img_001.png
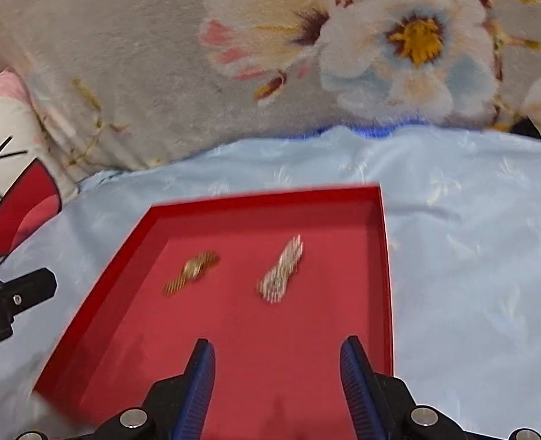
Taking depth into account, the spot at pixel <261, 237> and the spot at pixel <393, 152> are 17.2 cm apart.
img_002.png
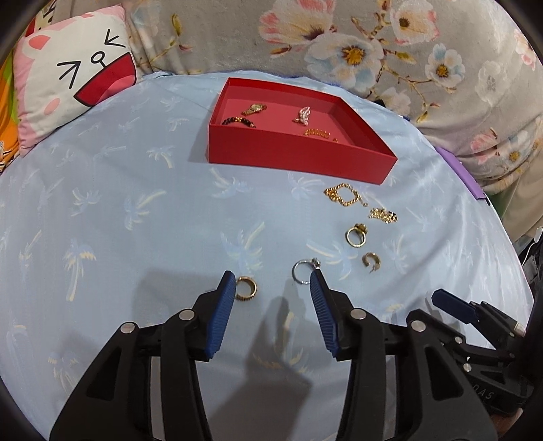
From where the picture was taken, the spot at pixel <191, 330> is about 6.9 cm away.
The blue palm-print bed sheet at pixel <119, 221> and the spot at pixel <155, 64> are 54.5 cm apart.
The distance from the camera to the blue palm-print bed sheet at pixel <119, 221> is 15.1 cm.
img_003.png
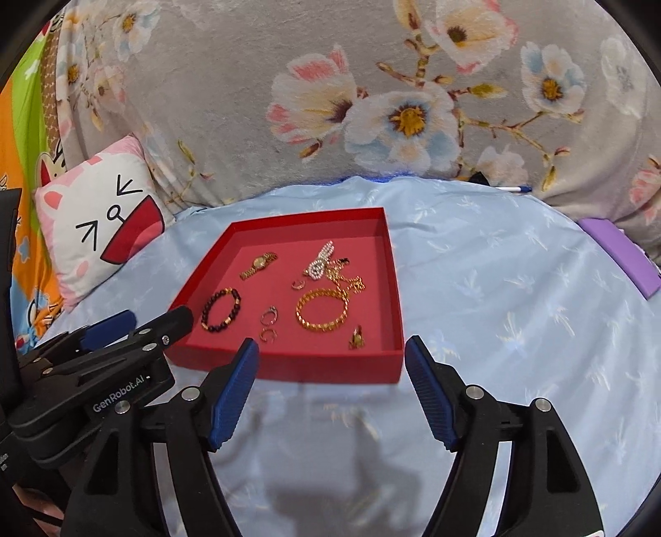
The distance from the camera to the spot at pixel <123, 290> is 37.1 cm.
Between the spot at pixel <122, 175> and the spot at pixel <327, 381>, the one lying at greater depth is the spot at pixel <122, 175>.
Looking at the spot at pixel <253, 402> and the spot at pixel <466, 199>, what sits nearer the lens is the spot at pixel <253, 402>.
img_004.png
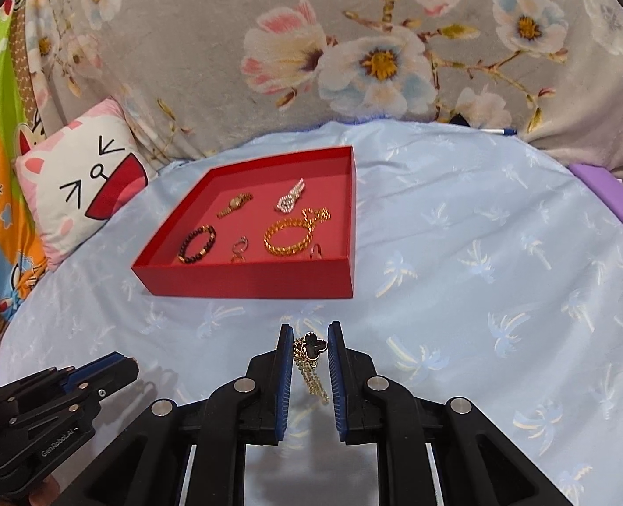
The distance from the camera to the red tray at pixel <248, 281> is 23.9 cm.
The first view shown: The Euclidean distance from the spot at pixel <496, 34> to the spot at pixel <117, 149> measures 58.5 cm.
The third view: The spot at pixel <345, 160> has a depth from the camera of 47.4 cm.
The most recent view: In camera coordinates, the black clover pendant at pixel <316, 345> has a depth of 12.4 cm.
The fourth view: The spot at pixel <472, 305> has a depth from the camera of 20.1 cm.
